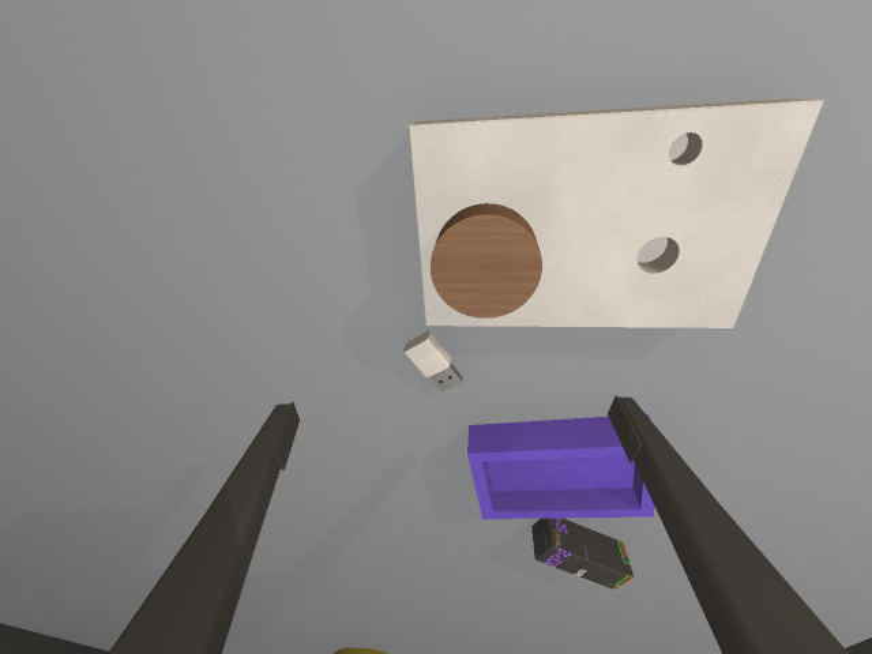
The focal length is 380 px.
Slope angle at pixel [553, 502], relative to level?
around 90°
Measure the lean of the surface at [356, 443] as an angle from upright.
around 90°
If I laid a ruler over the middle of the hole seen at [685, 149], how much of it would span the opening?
around 1 cm
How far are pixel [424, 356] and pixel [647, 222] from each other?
around 10 cm
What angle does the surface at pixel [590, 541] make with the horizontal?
around 90°
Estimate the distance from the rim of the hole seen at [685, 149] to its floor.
around 1 cm
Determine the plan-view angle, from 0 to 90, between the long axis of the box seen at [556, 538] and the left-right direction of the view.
around 24°
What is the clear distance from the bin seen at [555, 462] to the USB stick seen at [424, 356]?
around 3 cm
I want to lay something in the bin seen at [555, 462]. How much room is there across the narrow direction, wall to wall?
around 4 cm
